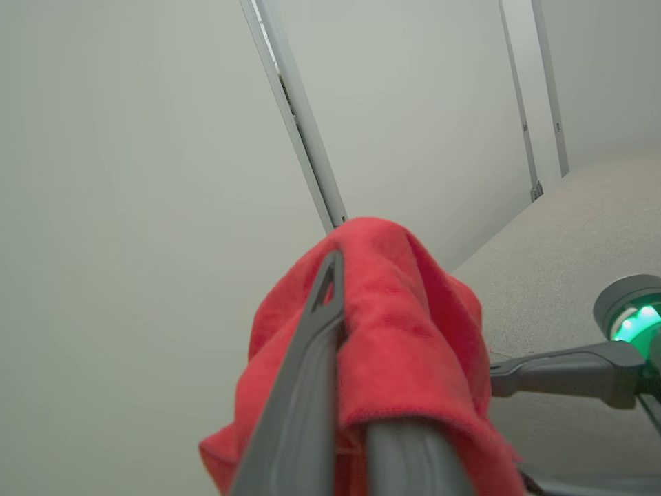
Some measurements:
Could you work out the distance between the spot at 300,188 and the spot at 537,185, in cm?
120.4 cm or so.
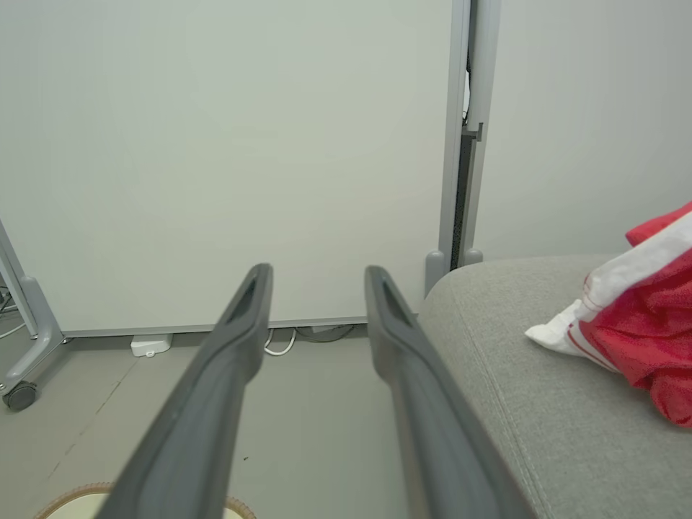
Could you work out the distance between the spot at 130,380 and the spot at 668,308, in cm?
96.1 cm or so.
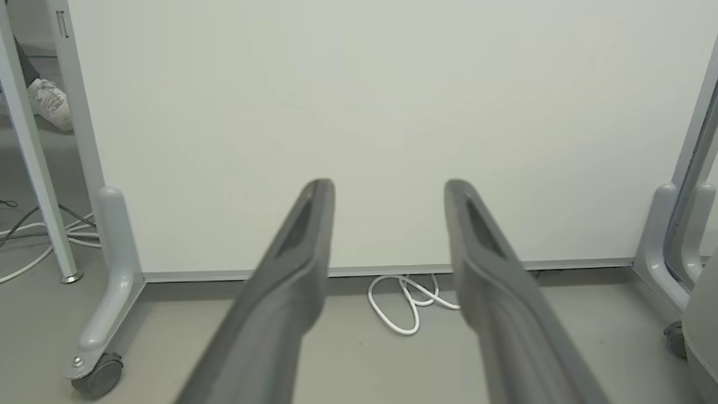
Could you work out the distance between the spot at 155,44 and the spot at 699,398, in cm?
98.1 cm or so.
